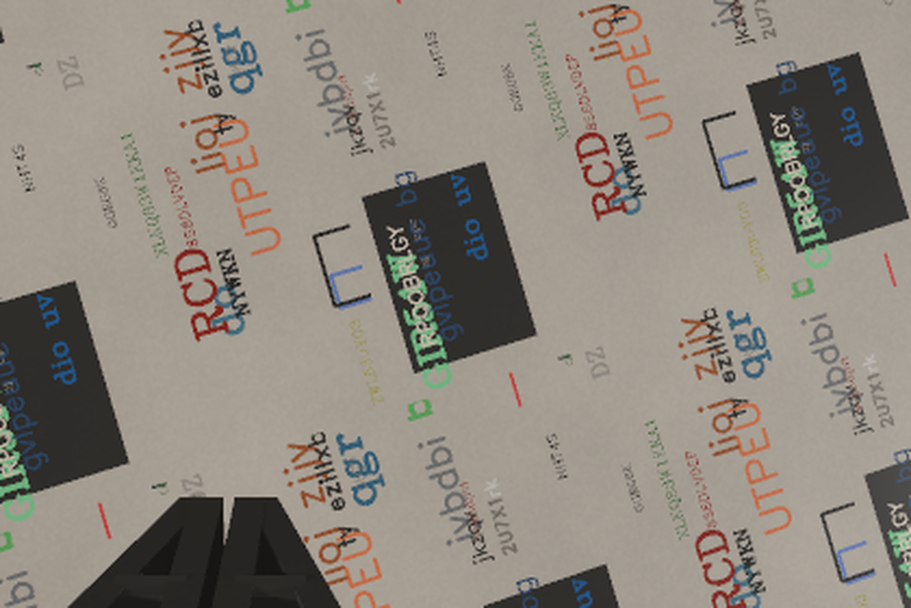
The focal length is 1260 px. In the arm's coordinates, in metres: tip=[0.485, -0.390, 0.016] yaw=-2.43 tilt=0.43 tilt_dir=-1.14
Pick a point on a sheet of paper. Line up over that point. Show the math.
Sheet of paper: at (345, 250)
Where the gripper would land: (210, 463)
Error right in the picture: about 0.021 m
Error up in the picture: about 0.033 m
Picture right, in the arm's axes = (cos(yaw), sin(yaw)) = (cos(-2.43), sin(-2.43)) = (-0.757, -0.653)
Picture up, in the arm's axes = (-sin(yaw), cos(yaw)) = (0.653, -0.757)
Move = error right * picture right + error up * picture up = 0.021 * (-0.757, -0.653) + 0.033 * (0.653, -0.757) = (0.006, -0.039) m
Target = tip + move = (0.485, -0.390) + (0.006, -0.039) = (0.491, -0.429) m
Distance to move = sqrt(0.006^2 + (-0.039)^2) = 0.039 m
Lined up before moving (within 0.02 m)? 0.039 >= 0.02, so no
